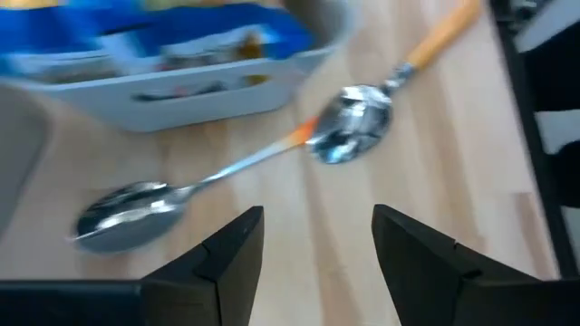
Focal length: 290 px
Input: A puck slides from the wooden handle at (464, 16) horizontally toward the left border of the image. Will it go over the image's central vertical line?
Output: Yes.
Input: Holding the wooden handle still, which way must the gripper be shifted, left or right as the camera sees it, to end up at the wooden handle?
Output: Right.
